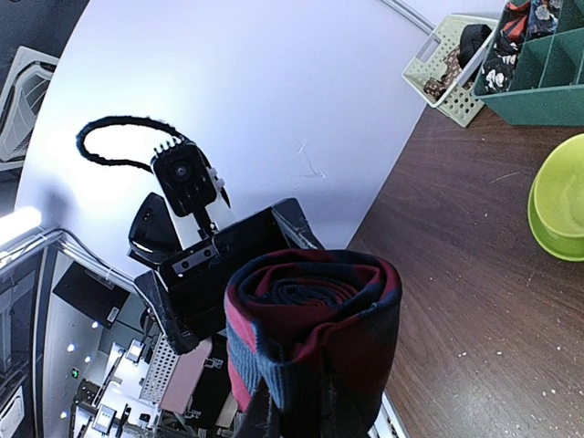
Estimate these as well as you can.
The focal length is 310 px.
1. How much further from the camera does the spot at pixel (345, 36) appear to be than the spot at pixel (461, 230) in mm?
275 mm
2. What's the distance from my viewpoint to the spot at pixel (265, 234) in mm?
234 mm
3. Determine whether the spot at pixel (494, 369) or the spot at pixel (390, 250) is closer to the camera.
the spot at pixel (494, 369)
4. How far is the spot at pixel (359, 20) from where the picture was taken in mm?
686 mm
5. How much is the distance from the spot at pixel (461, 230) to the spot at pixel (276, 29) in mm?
616 mm
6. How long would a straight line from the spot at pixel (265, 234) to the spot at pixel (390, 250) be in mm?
401 mm
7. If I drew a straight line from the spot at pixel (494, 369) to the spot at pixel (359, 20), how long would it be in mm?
801 mm
